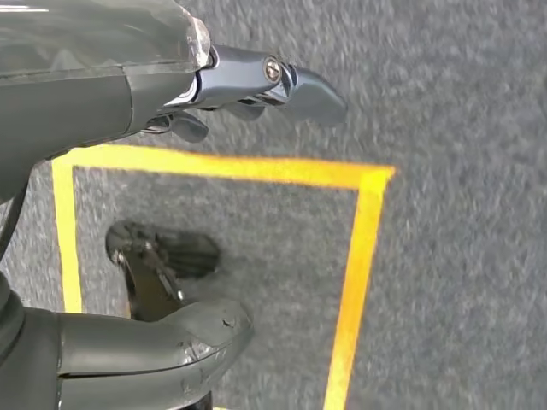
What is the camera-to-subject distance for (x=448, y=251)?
445mm

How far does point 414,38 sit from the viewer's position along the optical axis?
36.9 centimetres

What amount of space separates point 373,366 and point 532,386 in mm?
209

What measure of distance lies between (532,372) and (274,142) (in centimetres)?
45.1

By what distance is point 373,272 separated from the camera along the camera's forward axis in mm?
455

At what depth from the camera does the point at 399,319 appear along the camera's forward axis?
1.561ft

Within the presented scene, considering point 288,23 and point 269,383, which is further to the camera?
point 269,383

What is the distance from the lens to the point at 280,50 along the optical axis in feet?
1.219

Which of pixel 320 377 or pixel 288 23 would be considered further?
pixel 320 377

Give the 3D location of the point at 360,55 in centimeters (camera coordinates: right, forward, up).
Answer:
(8.6, 37.4, 15.0)

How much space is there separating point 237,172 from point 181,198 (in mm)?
73

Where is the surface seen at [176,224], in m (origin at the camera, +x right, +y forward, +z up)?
(-0.116, 0.434, -0.023)

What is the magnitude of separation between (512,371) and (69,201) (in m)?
0.603

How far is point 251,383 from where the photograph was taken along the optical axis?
51.2 centimetres

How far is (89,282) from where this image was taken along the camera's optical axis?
46.2cm

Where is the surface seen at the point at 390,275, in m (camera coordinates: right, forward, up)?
(0.140, 0.455, -0.085)

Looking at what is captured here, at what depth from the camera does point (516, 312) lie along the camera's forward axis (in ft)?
1.546

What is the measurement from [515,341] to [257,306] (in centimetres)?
32.9

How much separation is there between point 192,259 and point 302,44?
0.272m

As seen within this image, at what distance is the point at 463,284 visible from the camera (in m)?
0.459
